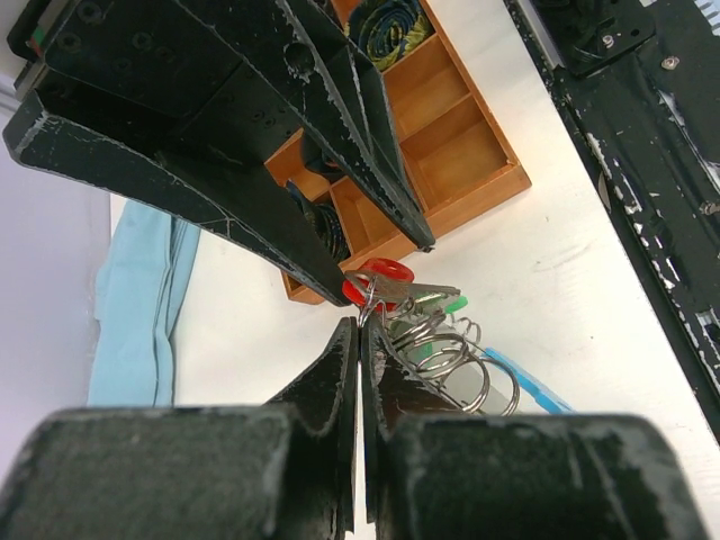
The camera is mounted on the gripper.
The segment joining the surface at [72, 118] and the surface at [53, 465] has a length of 11.8 cm.
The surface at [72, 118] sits 11.8 cm from the camera.
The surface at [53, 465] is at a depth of 3.1 cm.
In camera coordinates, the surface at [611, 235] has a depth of 35.7 cm.
